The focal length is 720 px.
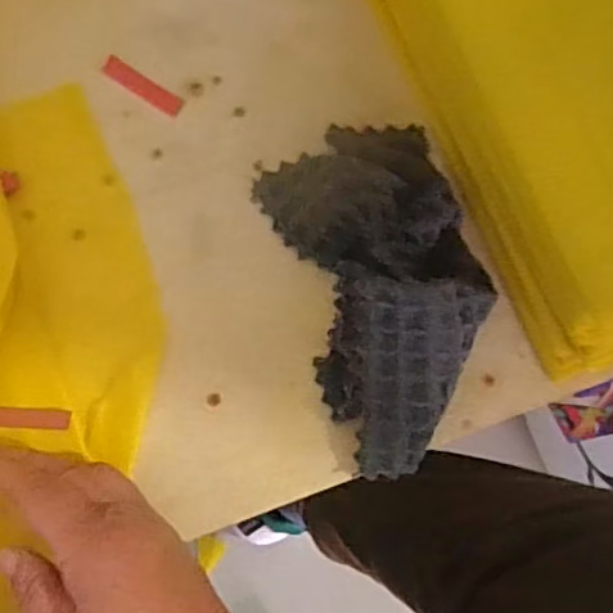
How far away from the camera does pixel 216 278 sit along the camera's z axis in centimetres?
36.1

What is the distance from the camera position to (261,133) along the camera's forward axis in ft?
1.241

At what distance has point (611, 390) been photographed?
66.7 centimetres

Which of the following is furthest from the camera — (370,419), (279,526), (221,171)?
(279,526)

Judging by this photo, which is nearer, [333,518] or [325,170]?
[325,170]

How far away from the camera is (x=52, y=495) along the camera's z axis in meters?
0.283

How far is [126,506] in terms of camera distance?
0.943ft

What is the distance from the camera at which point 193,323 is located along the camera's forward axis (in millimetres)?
356

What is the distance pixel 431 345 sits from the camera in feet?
1.073

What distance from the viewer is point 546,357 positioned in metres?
0.357

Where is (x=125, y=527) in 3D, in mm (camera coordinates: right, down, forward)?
(-72, 88, 276)

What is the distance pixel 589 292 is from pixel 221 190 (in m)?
0.193

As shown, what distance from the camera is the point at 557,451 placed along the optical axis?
69.1 cm

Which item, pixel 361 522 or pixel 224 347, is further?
pixel 361 522

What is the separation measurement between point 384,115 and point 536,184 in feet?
0.480

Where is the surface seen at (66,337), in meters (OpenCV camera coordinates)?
(-0.120, 0.016, 0.352)

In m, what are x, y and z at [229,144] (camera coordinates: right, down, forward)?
(-0.041, -0.083, 0.376)

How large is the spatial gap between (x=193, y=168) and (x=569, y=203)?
0.642 ft

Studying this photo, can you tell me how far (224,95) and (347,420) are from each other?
180 mm

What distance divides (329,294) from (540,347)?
10.6 cm

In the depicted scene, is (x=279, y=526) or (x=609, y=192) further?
(x=279, y=526)

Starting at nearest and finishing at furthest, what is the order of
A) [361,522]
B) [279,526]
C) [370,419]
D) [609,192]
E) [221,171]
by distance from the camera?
[609,192] < [370,419] < [221,171] < [361,522] < [279,526]

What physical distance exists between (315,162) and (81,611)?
0.766 ft
